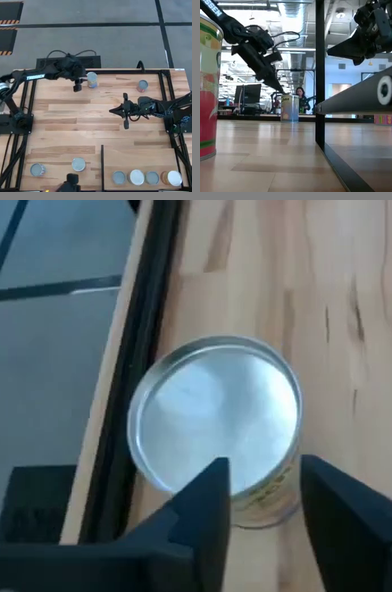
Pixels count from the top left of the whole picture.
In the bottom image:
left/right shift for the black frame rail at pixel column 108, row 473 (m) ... left 0.09
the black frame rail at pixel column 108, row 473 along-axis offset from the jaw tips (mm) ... 110
